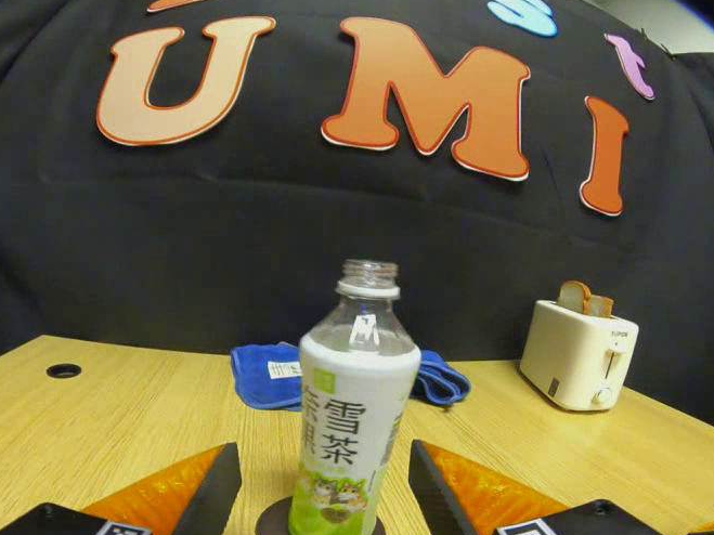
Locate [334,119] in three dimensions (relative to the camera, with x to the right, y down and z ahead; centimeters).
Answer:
(-2.5, -22.4, 42.3)

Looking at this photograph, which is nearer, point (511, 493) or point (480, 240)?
point (511, 493)

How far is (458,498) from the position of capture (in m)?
0.087

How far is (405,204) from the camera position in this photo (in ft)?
1.524

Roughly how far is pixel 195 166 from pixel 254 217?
0.367ft

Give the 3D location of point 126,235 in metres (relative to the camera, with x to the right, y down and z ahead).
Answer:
(-0.308, -0.058, 0.392)

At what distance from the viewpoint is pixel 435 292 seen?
0.491 meters

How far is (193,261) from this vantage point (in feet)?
1.405

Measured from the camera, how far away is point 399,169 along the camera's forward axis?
1.489 ft

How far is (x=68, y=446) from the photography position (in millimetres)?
161

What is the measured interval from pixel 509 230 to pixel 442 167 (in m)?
0.150

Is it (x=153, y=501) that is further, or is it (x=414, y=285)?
(x=414, y=285)

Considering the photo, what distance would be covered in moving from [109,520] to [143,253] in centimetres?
43.0

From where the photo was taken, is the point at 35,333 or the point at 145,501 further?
the point at 35,333

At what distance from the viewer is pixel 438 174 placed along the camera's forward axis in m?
0.459

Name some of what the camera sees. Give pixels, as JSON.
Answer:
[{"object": "water bottle", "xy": [351, 416]}]

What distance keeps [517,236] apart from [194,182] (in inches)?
18.63

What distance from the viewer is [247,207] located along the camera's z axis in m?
0.432
